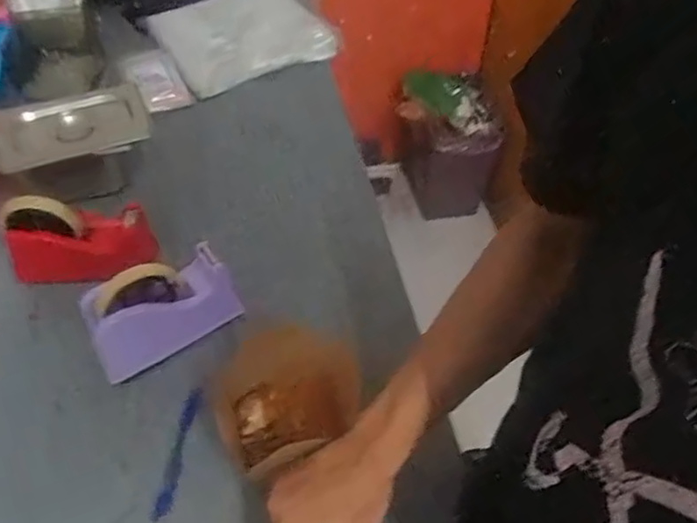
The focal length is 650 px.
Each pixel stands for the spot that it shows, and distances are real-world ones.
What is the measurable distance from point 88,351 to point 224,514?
0.296m

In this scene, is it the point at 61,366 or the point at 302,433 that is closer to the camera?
the point at 302,433

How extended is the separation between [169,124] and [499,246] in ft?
1.996

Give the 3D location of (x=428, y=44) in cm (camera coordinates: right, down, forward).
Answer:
(21.7, -59.0, 175.9)

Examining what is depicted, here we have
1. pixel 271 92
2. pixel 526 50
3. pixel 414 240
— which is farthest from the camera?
pixel 414 240

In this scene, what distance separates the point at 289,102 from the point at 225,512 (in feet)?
2.152

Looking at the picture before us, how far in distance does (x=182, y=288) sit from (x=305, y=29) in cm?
64.1

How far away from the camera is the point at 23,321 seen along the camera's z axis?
0.764m

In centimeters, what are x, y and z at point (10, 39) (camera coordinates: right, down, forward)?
(-49.3, -32.2, 93.4)

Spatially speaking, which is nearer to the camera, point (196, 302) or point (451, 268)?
point (196, 302)

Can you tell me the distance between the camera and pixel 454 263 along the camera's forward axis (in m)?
1.820

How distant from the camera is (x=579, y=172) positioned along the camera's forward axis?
0.442 meters

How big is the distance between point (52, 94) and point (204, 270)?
54.8cm

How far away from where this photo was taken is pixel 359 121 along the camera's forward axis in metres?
1.777

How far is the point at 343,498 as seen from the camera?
1.603 ft

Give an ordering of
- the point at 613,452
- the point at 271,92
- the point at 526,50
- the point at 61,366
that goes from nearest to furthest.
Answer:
the point at 613,452
the point at 61,366
the point at 271,92
the point at 526,50

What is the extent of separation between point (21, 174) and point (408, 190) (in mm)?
1258

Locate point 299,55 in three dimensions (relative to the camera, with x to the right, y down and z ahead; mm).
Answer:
(-77, -325, 1018)

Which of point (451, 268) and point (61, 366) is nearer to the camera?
point (61, 366)

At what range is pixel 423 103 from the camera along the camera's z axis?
1.723 metres

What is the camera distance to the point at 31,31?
98.0 cm

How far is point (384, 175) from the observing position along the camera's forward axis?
189.4cm

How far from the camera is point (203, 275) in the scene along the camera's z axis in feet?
2.243
